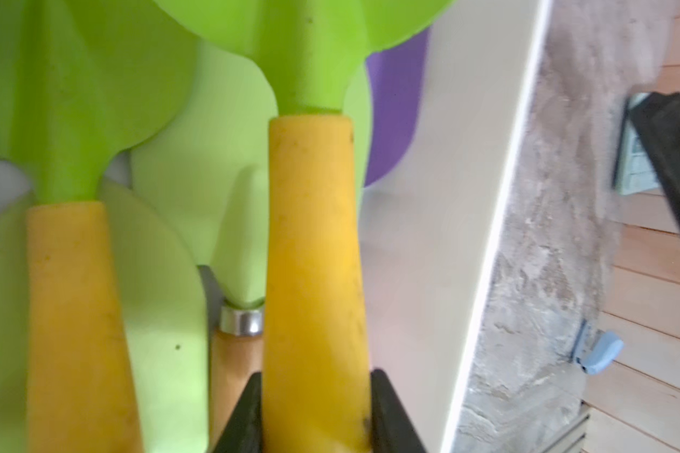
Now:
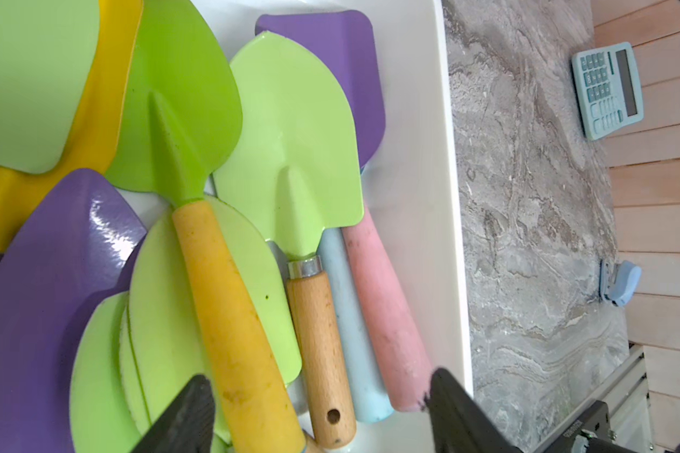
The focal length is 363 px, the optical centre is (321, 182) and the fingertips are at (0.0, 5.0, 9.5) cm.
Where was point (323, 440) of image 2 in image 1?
out of view
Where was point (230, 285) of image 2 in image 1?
[95, 363]
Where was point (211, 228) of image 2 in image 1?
[88, 253]
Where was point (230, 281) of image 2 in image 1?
[97, 355]
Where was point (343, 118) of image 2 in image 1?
[357, 122]
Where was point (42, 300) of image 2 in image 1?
out of view
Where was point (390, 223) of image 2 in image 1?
[383, 273]
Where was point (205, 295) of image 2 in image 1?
[46, 374]
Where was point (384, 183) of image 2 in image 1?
[390, 217]
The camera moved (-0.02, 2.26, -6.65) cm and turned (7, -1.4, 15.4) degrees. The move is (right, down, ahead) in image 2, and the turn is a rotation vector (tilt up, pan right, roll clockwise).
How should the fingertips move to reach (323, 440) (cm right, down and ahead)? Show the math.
Same point in image 1: out of view, so can't triangulate
Depth ≈ 17.9 cm
Right of the camera ≈ 0.1 cm
Down from the camera ≈ 12.0 cm
Offset = (right, down, depth) - fingertips = (0.1, 12.0, 17.9) - (0.0, 5.0, 9.5) = (0.1, 7.0, 8.4) cm
Would closing now pinch that exact spot? no
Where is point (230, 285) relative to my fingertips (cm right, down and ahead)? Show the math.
Same point in image 1: (95, 363)
Lens distortion: small
With the camera's turn undone = (95, 363) rotated by (-7, 1.4, -15.4) degrees = (155, 477)
Disparity in y = 477 - 285 = 192 px
Pixels from centre = 477 - 182 = 295 px
Depth = (focal length · move down - pixels from centre · move ahead) / disparity = (363 · 2.26 - 295 · (-6.65)) / 192 = (820.38 - (-1961.75)) / 192 = 2782.13 / 192 = 14.5 cm
Right of the camera ≈ -3.6 cm
Down from the camera ≈ 3.8 cm
Offset = (right, down, depth) - fingertips = (-3.6, 3.8, 14.5) - (0.0, 5.0, 9.5) = (-3.6, -1.2, 5.0) cm
Would closing now pinch that exact spot? no
